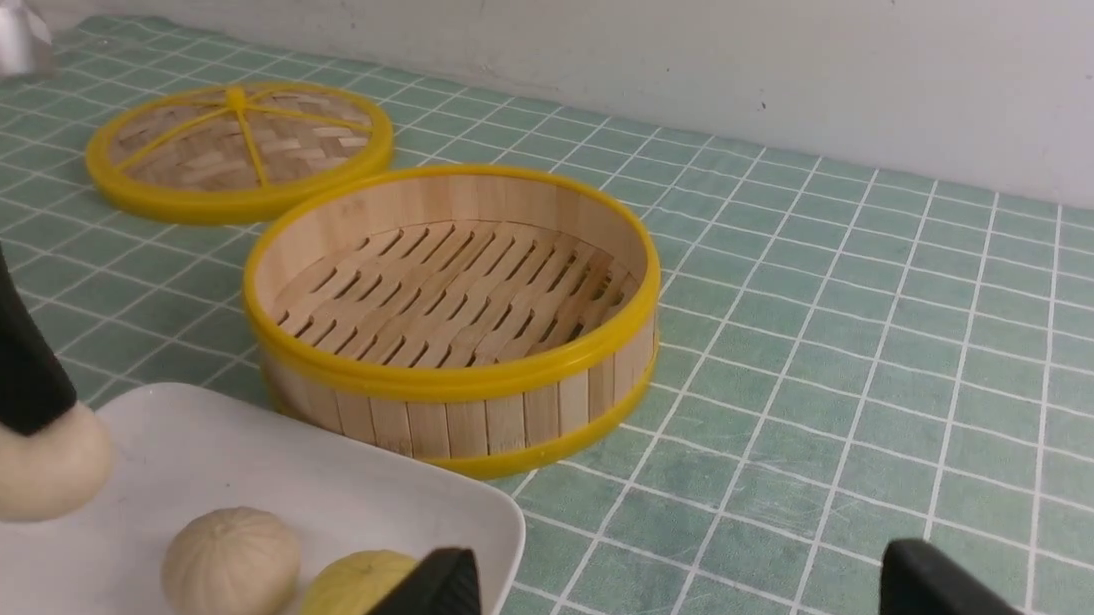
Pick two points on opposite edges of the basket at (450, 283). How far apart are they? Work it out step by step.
Physical size ≈ 20.3 cm
Edges: (250, 322), (654, 322)
Apparent size = 654 − 250 = 404 px
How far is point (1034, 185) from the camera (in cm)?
72.5
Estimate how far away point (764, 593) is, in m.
0.409
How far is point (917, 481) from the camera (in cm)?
47.1
